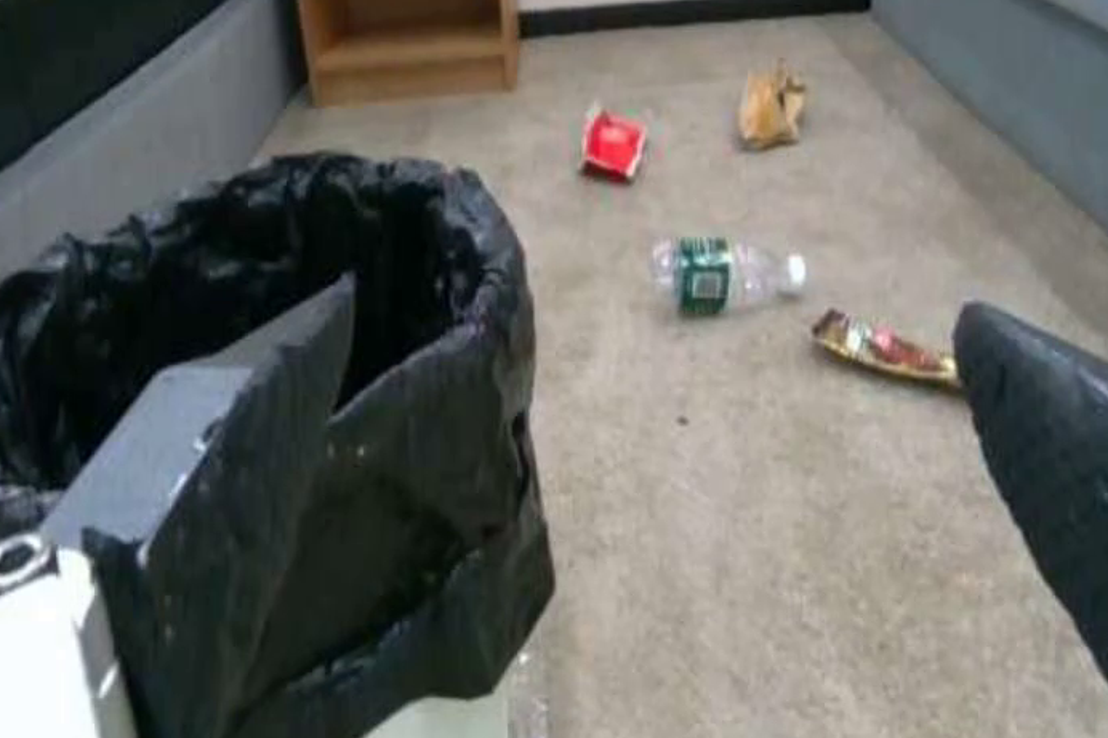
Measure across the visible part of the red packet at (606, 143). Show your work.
Actual size ≈ 9.2 cm
Edges: (583, 138), (642, 152)
Apparent size = √((642 − 583)² + (152 − 138)²) = 61 px
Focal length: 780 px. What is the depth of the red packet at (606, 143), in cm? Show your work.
Depth = focal length × actual size / apparent size = 780 × 9.2 / 61 = 117.6 cm
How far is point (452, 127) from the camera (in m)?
1.40
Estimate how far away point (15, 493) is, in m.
0.27
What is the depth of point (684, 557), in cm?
62.1
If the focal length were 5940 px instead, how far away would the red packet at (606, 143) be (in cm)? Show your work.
Depth = focal length × actual size / apparent size = 5940 × 9.2 / 61 = 895.9 cm
